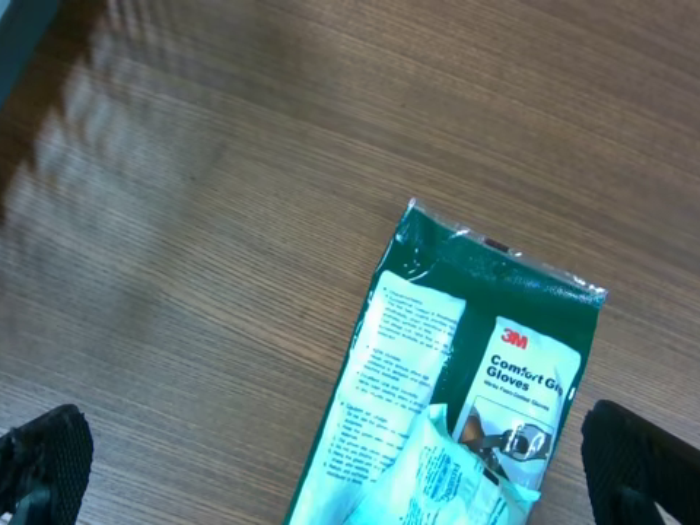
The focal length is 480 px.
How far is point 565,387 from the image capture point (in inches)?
10.82

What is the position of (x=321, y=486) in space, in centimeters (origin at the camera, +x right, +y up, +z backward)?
(-1.5, -11.5, -24.3)

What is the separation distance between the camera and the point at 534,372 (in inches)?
10.67

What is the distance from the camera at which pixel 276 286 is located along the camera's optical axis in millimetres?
277

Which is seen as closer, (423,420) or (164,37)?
(423,420)

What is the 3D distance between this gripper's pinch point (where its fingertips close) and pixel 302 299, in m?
0.18

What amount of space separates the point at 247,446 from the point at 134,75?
0.767ft

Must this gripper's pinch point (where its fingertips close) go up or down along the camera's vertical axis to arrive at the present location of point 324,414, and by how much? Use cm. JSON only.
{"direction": "down", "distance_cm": 4.8}

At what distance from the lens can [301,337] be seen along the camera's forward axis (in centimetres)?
27.4

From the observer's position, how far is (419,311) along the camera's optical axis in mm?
270

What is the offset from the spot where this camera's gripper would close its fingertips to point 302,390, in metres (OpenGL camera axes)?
(-0.024, -0.039, -0.174)

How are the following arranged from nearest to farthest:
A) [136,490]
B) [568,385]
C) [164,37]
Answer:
[136,490], [568,385], [164,37]

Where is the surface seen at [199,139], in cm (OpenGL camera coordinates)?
(-9.2, 7.5, -28.7)

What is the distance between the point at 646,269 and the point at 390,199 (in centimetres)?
17.1

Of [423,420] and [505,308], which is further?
[505,308]

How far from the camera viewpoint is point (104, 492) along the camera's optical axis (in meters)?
0.25

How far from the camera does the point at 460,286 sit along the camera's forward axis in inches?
10.90

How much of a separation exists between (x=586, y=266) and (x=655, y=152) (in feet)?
0.32

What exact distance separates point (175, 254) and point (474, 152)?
196mm

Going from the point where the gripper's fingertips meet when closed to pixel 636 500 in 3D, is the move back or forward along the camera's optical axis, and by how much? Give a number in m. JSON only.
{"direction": "back", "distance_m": 0.024}

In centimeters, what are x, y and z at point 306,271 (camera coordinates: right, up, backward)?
(-2.6, -0.6, -28.1)

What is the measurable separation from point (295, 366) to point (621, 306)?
207 mm

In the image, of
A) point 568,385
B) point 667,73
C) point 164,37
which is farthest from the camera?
point 667,73

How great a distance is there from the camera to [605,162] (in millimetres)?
316

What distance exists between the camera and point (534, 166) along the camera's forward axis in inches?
12.17

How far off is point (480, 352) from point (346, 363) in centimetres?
7.6

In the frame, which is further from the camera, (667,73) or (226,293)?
(667,73)
